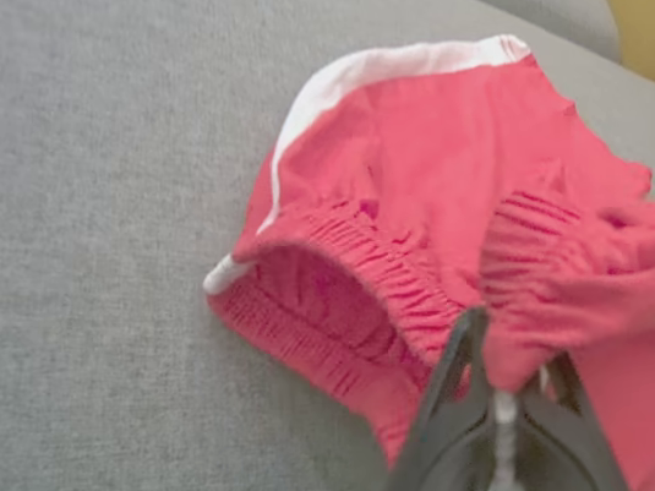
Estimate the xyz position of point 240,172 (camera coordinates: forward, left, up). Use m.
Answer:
(0.255, 0.032, 0.028)

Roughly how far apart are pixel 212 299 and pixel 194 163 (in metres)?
0.061

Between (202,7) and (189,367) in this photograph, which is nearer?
(189,367)

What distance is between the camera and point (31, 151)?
9.05 inches

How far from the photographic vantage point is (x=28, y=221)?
215 millimetres

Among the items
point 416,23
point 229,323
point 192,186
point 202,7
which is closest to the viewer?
point 229,323

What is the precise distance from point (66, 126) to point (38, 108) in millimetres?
11

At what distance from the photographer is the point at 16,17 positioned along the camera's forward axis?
264 millimetres

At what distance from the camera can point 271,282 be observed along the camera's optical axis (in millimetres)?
207

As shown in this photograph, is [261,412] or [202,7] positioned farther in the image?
[202,7]

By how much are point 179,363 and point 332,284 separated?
53 millimetres

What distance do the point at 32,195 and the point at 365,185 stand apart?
10.5 cm

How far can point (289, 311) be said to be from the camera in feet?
0.681

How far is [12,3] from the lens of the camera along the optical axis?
0.269m

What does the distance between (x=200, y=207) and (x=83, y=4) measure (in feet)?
0.356

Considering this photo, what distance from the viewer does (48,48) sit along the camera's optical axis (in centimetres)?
26.0

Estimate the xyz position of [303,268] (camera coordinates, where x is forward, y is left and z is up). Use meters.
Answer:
(0.202, 0.007, -0.008)

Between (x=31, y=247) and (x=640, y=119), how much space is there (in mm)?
436

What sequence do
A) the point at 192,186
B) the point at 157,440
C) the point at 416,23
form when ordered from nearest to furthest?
1. the point at 157,440
2. the point at 192,186
3. the point at 416,23

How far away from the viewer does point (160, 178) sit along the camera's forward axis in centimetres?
24.0

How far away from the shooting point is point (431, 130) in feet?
0.944

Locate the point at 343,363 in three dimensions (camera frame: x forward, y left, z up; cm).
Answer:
(19.9, -0.5, -3.8)

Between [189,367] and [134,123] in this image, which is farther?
[134,123]
